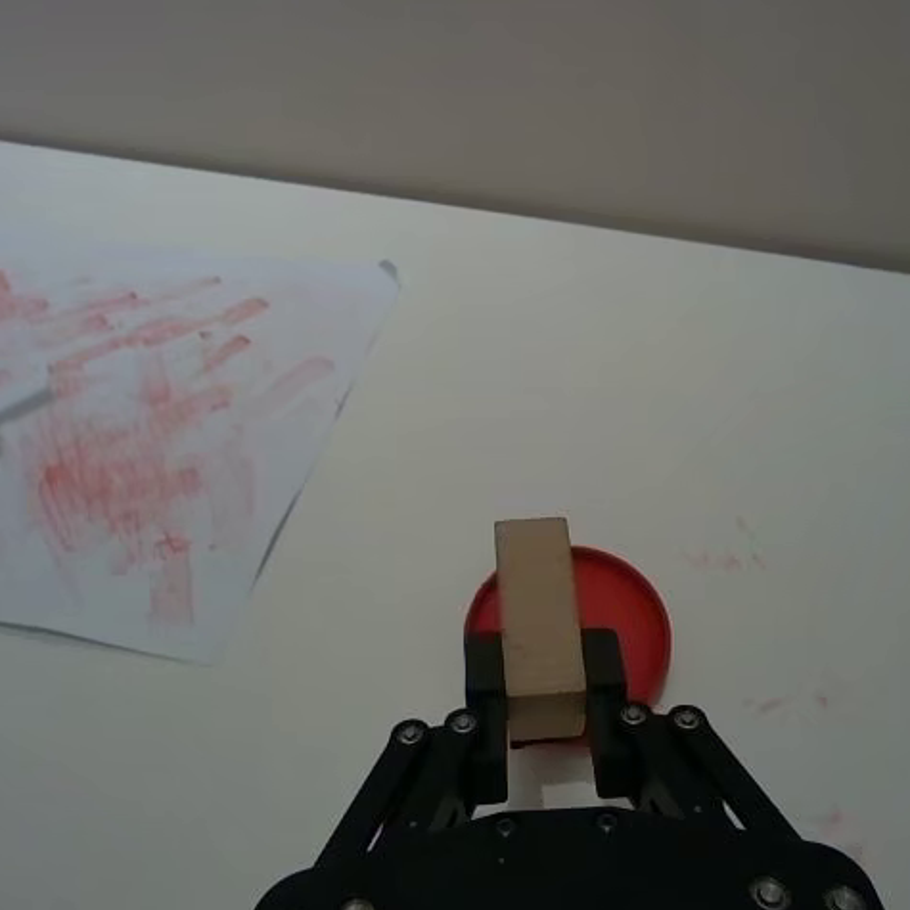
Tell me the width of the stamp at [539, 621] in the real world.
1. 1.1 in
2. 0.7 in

2. 0.7 in

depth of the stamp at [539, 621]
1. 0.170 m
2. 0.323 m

1. 0.170 m

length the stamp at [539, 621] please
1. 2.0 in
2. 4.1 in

1. 2.0 in

